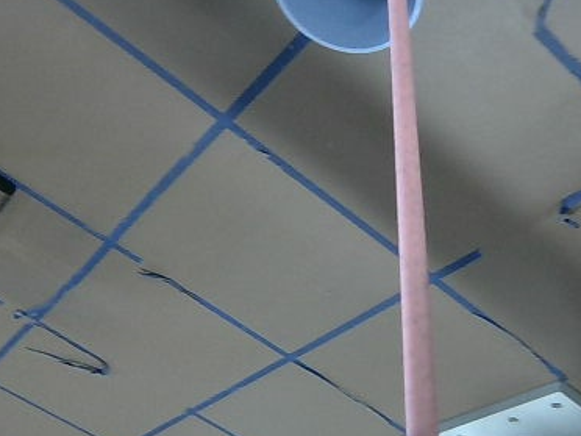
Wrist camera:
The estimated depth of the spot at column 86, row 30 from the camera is 0.577 meters.
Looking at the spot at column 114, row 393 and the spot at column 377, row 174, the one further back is the spot at column 114, row 393.
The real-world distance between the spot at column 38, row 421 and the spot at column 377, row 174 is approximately 0.829 meters.
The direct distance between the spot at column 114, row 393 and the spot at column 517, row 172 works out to 0.695 meters.
